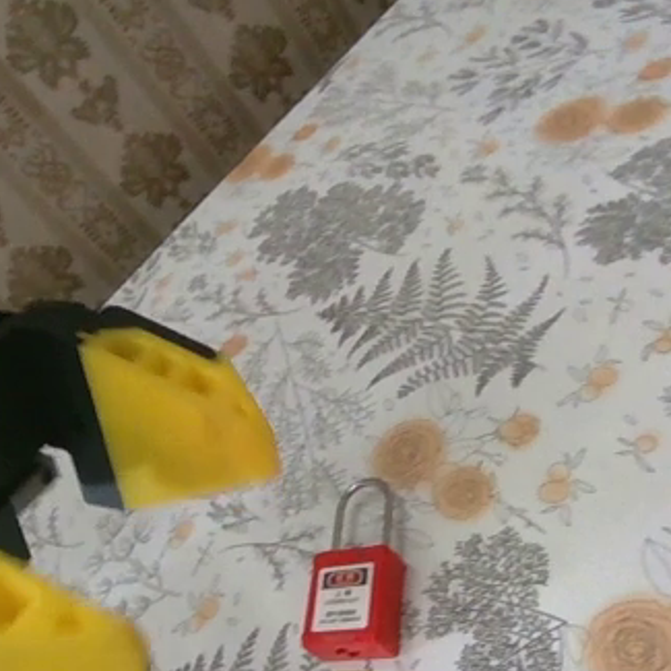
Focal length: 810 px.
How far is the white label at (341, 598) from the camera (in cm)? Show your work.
Actual span ≈ 2.8 cm
Endpoints: (341, 566), (341, 630)
Span in the image = 630 - 566 = 64 px
Depth = focal length · actual span / span in the image = 810 · 2.8 / 64 = 35.4 cm
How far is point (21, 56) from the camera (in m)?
0.636
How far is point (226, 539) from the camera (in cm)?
43.7
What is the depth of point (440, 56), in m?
0.608
